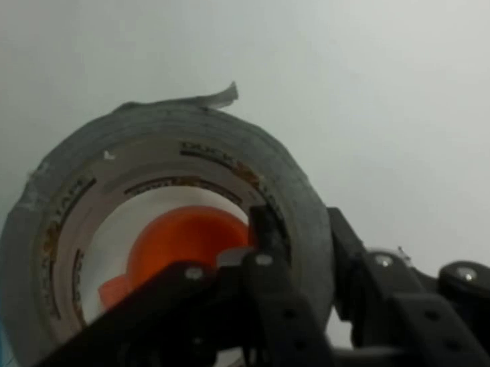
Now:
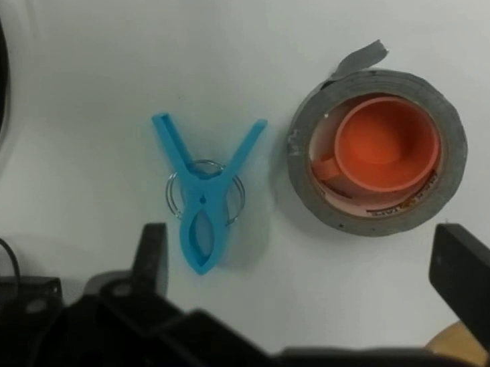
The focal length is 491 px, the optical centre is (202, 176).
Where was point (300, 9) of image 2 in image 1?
[122, 83]
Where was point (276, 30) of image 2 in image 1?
[89, 107]
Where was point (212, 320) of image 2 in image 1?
on the gripper
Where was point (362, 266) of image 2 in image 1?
out of view
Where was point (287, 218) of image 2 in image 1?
out of view
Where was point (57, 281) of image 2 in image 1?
out of view
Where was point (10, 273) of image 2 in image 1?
out of view
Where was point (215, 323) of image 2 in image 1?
on the gripper
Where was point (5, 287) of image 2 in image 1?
out of view
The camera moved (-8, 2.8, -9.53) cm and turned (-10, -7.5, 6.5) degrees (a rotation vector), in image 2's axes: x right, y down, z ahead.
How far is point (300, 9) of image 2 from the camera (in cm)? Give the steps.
Same point in image 1: (122, 83)
Lens distortion: small
With the camera's turn undone = (122, 83) rotated by (10, 7.5, -6.5) degrees = (169, -1)
Shift in x = 169 - 300 = -131 px
Pixels from centre = 169 - 202 = -33 px
Depth = (focal length * move right - pixels from centre * move ahead) / shift = (491 * (-8) - (-33) * (-9.53)) / (-131) = (-3928 - 314.49) / (-131) = -4242.49 / (-131) = 32.4 cm
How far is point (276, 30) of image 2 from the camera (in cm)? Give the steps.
Same point in image 1: (89, 107)
Lens distortion: small
With the camera's turn undone = (89, 107) rotated by (10, 7.5, -6.5) degrees = (140, 29)
Shift in x = 140 - 276 = -136 px
Pixels from centre = 140 - 202 = -62 px
Depth = (focal length * move right - pixels from centre * move ahead) / shift = (491 * (-8) - (-62) * (-9.53)) / (-136) = (-3928 - 590.86) / (-136) = -4518.86 / (-136) = 33.2 cm
